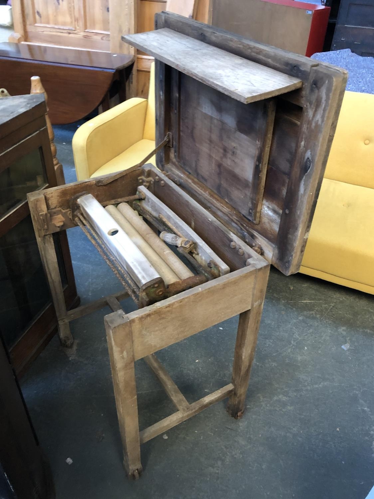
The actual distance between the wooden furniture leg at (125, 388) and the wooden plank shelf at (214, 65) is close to 1.13 m.
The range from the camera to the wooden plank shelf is 2.09 m.
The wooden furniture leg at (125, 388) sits 2.17 m from the camera.
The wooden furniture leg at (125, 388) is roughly 0.07 m across.
